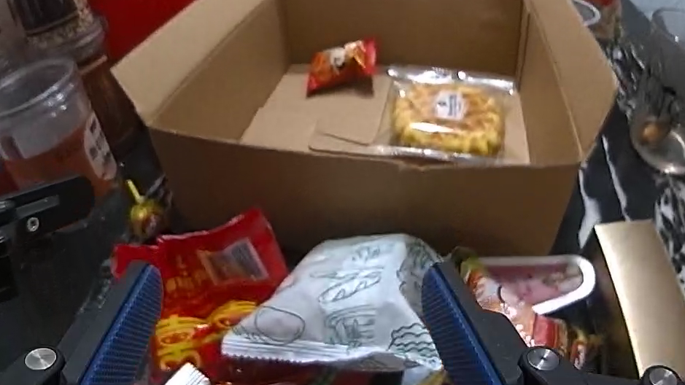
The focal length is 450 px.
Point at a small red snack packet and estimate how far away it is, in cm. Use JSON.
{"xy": [341, 64], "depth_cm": 39.2}
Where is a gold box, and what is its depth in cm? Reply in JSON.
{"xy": [644, 297], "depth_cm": 16.2}
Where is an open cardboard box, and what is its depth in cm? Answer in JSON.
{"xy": [359, 191], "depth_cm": 21.8}
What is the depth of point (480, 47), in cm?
39.0
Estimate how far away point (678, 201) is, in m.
0.242
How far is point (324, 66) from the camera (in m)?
0.399
